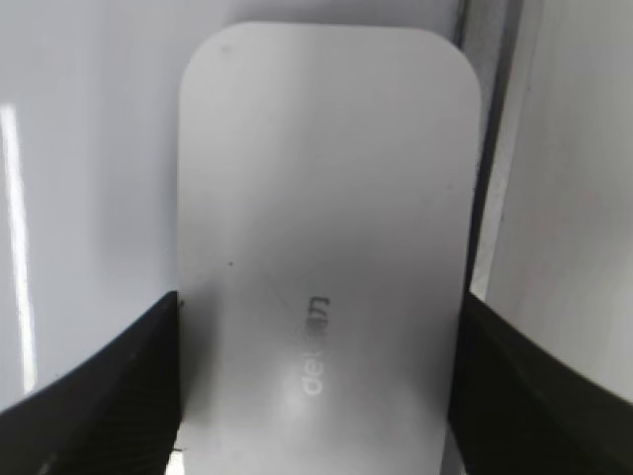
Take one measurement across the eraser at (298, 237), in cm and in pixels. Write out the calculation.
Actual size: about 5.9 cm
Endpoints: (178, 237), (467, 238)
Size in pixels = sqrt((467 - 178)^2 + (238 - 237)^2) = 289 px
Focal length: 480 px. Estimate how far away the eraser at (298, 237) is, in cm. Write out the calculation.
Depth = focal length * actual size / size in pixels = 480 * 5.9 / 289 = 9.8 cm
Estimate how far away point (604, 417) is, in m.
0.069
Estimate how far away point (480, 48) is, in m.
0.125
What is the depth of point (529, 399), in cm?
7.4
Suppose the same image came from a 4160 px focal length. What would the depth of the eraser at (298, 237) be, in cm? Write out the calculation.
Depth = focal length * actual size / size in pixels = 4160 * 5.9 / 289 = 84.9 cm
